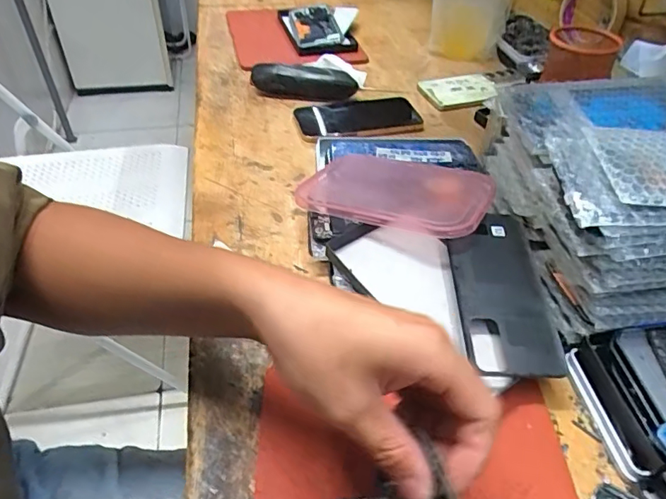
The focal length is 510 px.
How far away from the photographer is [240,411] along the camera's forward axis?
35.7 cm

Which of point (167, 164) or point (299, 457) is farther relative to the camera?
point (167, 164)

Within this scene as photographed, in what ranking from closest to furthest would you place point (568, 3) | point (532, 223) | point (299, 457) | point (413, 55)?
1. point (299, 457)
2. point (532, 223)
3. point (568, 3)
4. point (413, 55)

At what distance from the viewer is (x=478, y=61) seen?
0.769 metres

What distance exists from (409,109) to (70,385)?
0.916 metres

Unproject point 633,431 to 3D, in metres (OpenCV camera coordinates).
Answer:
(0.198, 0.120, 0.337)

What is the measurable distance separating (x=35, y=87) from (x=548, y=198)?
1.614 m

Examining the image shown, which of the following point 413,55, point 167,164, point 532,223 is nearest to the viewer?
point 532,223

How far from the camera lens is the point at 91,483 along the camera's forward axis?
412 millimetres

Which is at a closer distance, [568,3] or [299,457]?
[299,457]

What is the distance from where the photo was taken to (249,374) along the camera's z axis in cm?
37.7

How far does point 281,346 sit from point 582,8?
67.6cm

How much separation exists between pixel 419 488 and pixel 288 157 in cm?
40.7

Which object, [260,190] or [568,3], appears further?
[568,3]

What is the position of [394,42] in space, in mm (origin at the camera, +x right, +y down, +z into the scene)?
(100, -339, 836)

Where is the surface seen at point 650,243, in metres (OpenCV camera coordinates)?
(0.204, -0.004, 0.328)

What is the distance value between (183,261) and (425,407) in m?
0.164

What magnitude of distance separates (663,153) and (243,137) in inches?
16.64

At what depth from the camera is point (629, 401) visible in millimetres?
346

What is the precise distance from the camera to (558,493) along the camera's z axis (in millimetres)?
321

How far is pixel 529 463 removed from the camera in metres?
0.333

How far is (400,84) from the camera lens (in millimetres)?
725

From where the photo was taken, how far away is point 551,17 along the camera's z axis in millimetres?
753
